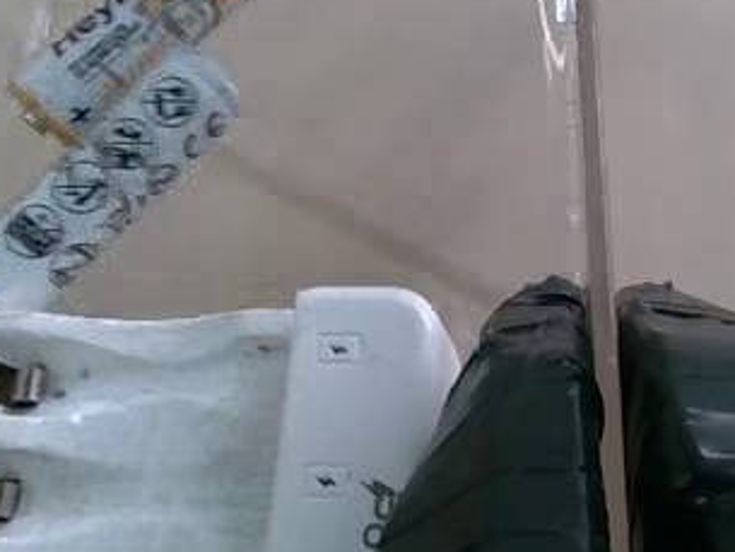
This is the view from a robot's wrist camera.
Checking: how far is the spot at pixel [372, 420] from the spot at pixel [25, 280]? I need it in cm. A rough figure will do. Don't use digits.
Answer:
six centimetres
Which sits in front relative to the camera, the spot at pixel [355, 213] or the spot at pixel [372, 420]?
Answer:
the spot at pixel [372, 420]
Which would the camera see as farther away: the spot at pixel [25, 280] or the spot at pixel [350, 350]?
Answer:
the spot at pixel [25, 280]
